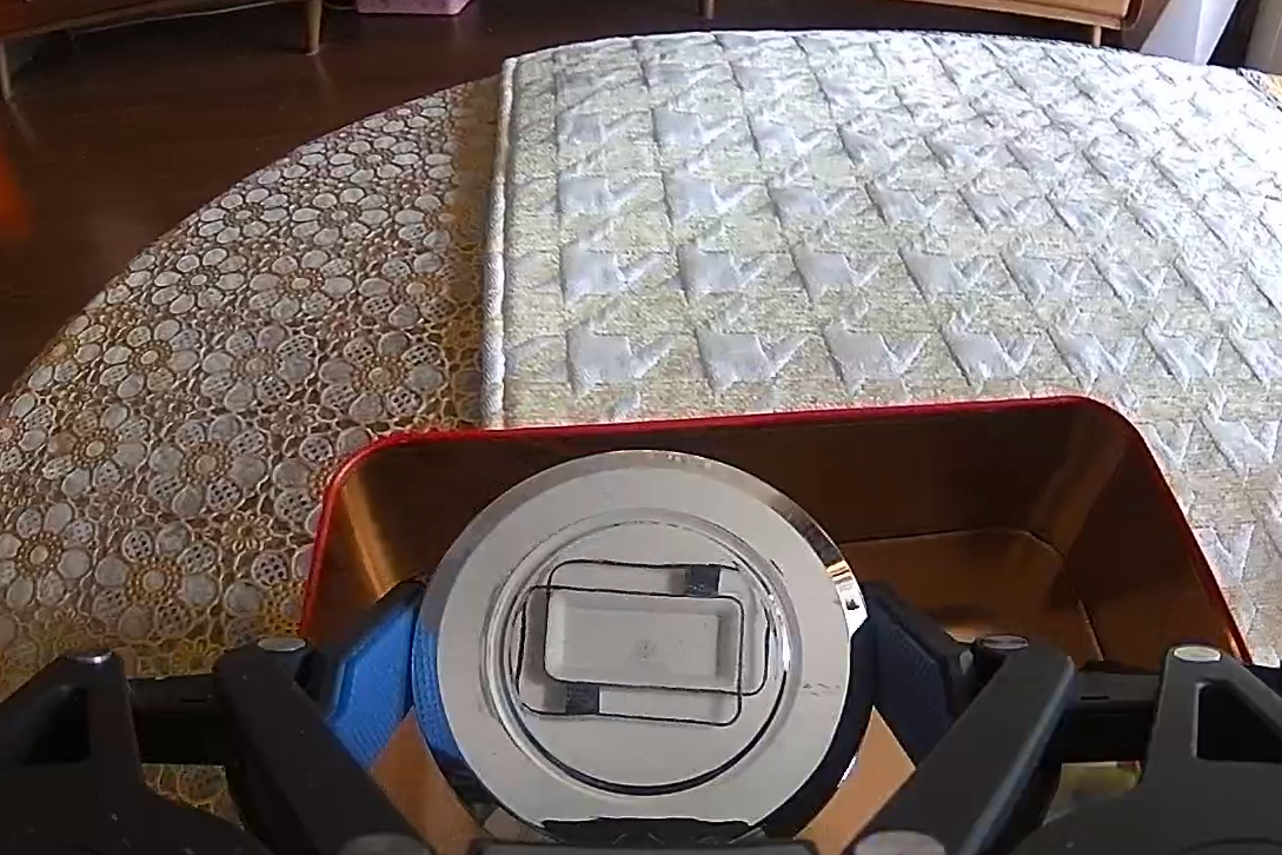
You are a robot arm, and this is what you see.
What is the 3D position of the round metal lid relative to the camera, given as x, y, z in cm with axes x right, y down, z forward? 0.0, 3.5, 12.8
